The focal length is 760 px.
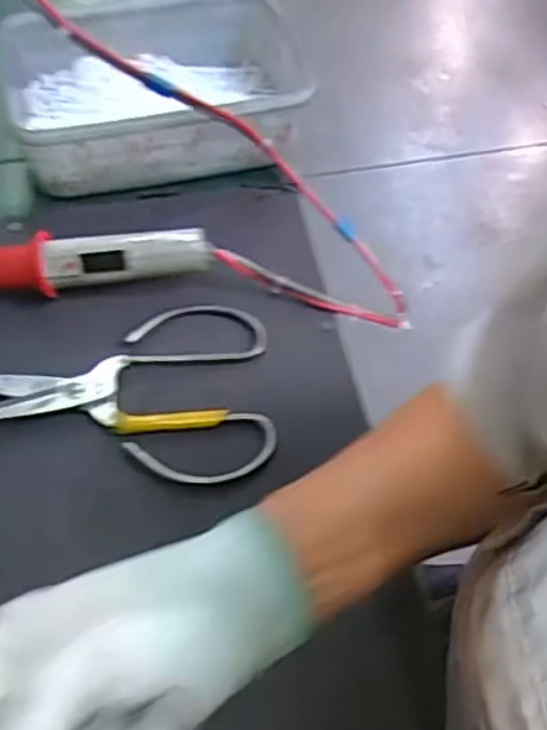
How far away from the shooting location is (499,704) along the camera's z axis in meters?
0.224

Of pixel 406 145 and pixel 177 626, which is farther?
pixel 406 145

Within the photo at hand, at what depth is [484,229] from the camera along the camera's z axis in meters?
1.647

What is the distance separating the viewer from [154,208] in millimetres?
591

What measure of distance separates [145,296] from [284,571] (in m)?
0.282

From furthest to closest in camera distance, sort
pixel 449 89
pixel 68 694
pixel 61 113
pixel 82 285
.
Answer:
pixel 449 89 → pixel 61 113 → pixel 82 285 → pixel 68 694

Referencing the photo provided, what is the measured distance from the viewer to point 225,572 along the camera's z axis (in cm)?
28.3

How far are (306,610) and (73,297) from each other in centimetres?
30.3

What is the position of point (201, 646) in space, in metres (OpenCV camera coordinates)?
(-0.026, 0.102, 0.271)

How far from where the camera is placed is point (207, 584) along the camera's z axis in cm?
27.8

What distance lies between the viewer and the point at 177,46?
0.669 meters

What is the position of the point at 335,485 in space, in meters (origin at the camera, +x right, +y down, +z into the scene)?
(0.027, 0.053, 0.333)

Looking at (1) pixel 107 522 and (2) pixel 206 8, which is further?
(2) pixel 206 8

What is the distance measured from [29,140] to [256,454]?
0.277m

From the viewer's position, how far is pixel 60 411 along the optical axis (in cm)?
46.7

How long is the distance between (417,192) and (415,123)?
0.272 m

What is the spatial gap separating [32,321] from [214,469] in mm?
173

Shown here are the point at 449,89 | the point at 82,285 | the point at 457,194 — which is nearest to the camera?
the point at 82,285

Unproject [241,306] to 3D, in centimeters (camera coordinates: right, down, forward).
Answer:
(-2.2, -4.0, 52.9)

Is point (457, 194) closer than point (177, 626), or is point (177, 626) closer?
point (177, 626)

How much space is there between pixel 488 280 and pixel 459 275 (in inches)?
2.25

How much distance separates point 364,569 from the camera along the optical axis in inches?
12.67

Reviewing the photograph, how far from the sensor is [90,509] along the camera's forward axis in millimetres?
437
